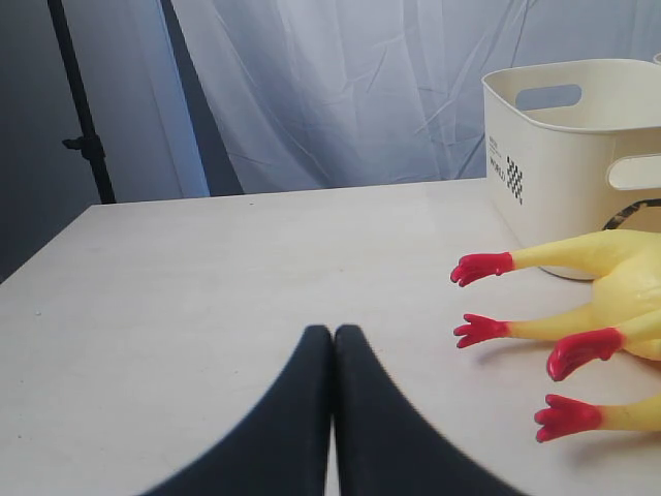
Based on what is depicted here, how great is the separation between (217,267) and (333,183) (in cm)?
42.5

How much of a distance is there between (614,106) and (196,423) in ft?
1.770

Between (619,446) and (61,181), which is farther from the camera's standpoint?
(61,181)

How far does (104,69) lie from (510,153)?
2.766 ft

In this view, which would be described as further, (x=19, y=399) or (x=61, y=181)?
(x=61, y=181)

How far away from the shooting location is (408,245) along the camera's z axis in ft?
1.776

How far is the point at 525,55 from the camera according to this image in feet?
2.430

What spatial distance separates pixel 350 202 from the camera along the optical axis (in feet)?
2.147

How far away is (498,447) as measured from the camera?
0.315 meters

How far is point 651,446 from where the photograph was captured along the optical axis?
304mm

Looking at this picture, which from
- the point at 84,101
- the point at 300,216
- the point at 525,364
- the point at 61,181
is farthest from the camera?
the point at 61,181

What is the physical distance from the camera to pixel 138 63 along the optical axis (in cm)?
99.6

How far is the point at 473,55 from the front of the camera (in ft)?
2.453

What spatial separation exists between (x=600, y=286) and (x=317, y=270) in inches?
10.18

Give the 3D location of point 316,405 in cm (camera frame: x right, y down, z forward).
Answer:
(-0.2, 2.9, 8.1)

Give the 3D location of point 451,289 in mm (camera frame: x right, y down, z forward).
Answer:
(111, 59, 462)

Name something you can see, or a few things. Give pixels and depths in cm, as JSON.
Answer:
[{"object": "dark stand pole", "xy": [79, 104], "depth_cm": 76.4}]

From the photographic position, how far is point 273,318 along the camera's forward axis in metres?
0.455
